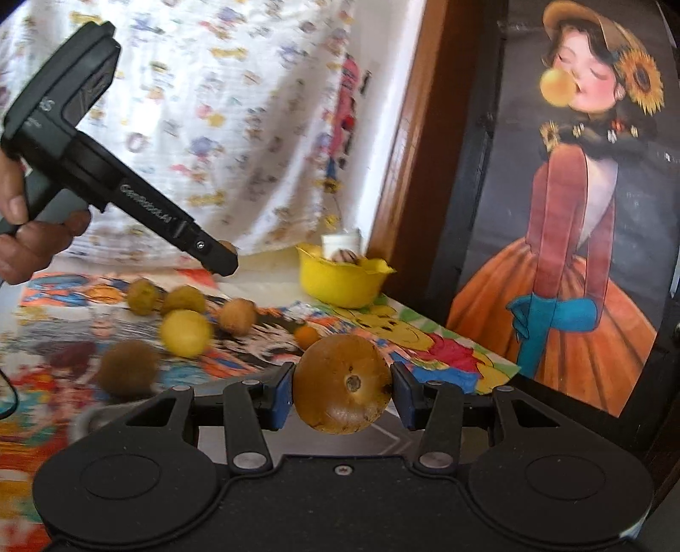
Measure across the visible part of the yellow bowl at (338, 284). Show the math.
Actual size ≈ 17.2 cm
Edge pixels: (300, 270), (381, 287)
Size in pixels = √((381 - 300)² + (287 - 270)²) = 83 px
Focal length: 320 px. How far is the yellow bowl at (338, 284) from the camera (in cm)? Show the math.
Depth = focal length × actual size / size in pixels = 320 × 17.2 / 83 = 66.3 cm
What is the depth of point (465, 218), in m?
0.847
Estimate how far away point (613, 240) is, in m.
0.566
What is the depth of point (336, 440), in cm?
25.9
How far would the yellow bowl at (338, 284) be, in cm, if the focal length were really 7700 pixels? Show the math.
Depth = focal length × actual size / size in pixels = 7700 × 17.2 / 83 = 1595.7 cm
